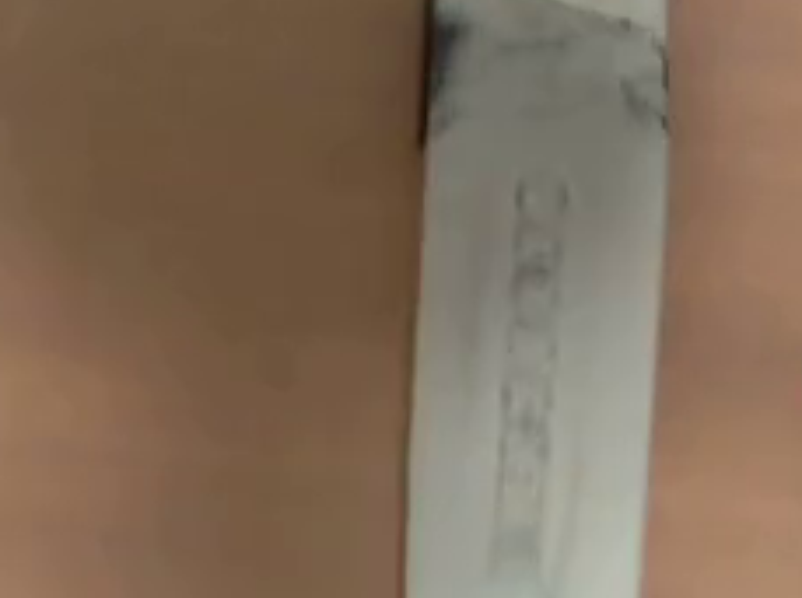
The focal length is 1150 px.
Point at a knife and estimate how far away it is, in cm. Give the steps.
Position in the image: (541, 438)
Opposite edges: (417, 312), (655, 326)
Apparent size = sqrt((655 - 417)**2 + (326 - 312)**2) = 238 px
True size ~ 4.7 cm
Distance = focal length * true size / apparent size = 1150 * 4.7 / 238 = 22.7 cm
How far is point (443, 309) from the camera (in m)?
0.230
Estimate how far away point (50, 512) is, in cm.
23.0
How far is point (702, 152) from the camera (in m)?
0.243
